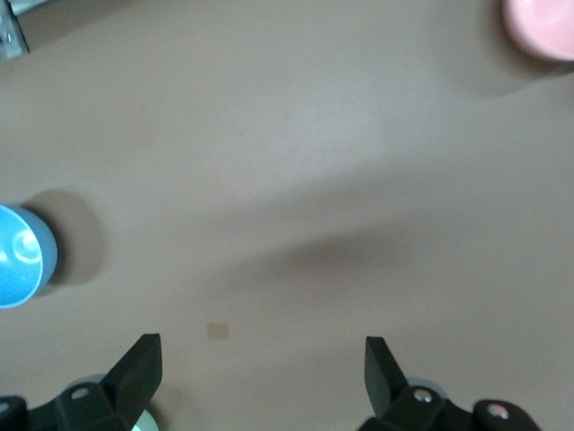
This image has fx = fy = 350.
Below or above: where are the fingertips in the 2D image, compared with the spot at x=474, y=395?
The fingertips appear above the spot at x=474, y=395 in the 2D image.
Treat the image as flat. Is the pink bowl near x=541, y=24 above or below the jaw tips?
In the image, the pink bowl near x=541, y=24 is above the jaw tips.
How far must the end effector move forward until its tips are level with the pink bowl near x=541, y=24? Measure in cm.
Still 21.7cm.
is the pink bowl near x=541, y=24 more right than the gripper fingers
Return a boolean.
True
